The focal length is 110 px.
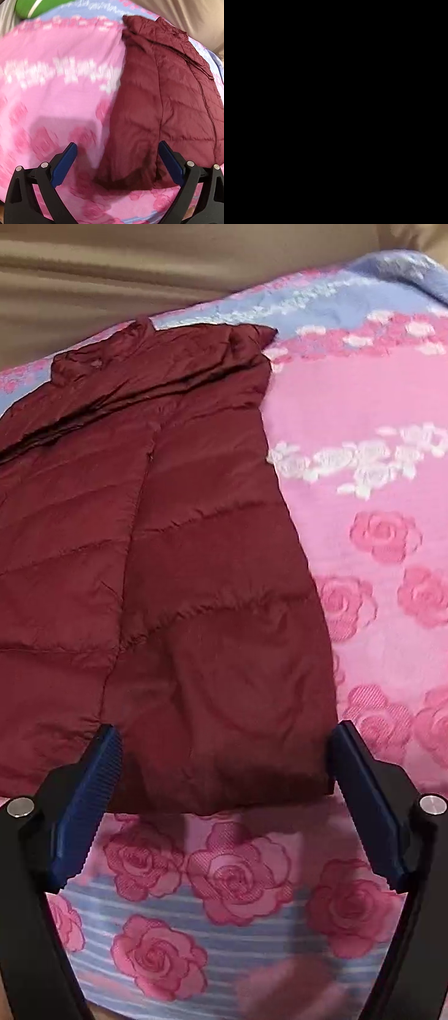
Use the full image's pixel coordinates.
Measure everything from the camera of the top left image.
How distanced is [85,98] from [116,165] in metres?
0.091

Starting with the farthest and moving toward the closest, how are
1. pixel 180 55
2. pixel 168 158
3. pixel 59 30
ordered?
pixel 180 55, pixel 59 30, pixel 168 158

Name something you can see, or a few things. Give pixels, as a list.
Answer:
- pink rose-patterned bedspread (40, 86)
- quilted maroon puffer jacket (165, 96)

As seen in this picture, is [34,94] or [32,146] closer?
[32,146]

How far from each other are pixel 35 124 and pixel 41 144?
2.8cm

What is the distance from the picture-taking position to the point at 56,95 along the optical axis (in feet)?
0.427

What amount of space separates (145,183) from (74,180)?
80 millimetres

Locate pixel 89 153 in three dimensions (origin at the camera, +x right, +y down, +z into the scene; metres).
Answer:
(-0.027, 0.048, 0.113)

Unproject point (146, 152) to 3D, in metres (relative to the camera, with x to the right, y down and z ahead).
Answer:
(0.040, 0.046, 0.110)

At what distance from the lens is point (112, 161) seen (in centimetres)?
10.3

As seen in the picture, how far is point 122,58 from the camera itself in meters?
0.189

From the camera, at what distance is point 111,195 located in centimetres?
9.4

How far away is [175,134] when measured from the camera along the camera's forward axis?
13.2cm

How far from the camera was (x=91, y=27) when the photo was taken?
0.769ft

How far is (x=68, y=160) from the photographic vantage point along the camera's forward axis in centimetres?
8.4

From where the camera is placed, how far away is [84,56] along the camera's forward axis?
170 mm

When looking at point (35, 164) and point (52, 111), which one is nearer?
point (35, 164)

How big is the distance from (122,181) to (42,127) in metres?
0.113
